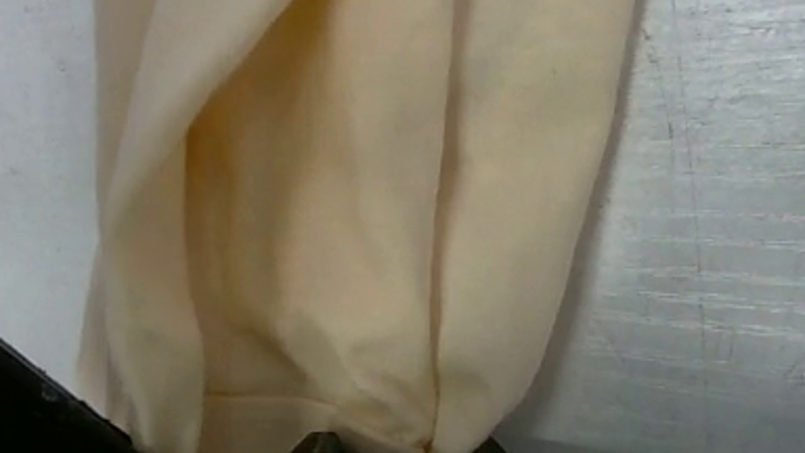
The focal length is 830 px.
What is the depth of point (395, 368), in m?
0.131
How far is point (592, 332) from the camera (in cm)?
13.2
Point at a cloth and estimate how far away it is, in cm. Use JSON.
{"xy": [361, 34], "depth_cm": 12.3}
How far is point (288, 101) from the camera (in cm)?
13.5
